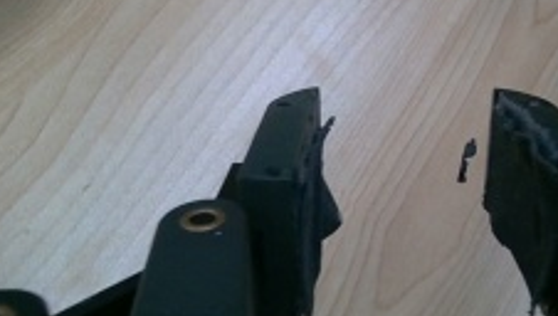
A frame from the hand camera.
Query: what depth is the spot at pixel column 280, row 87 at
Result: 186 millimeters
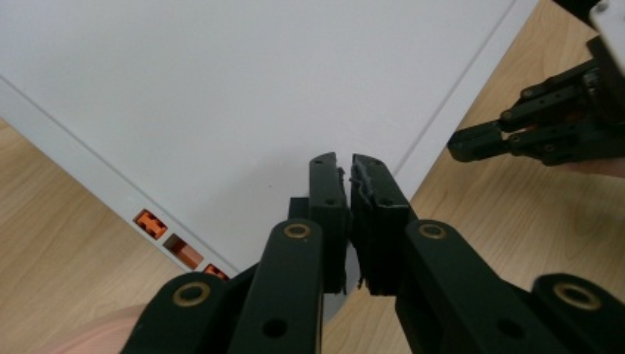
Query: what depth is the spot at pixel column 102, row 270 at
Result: 244 millimeters
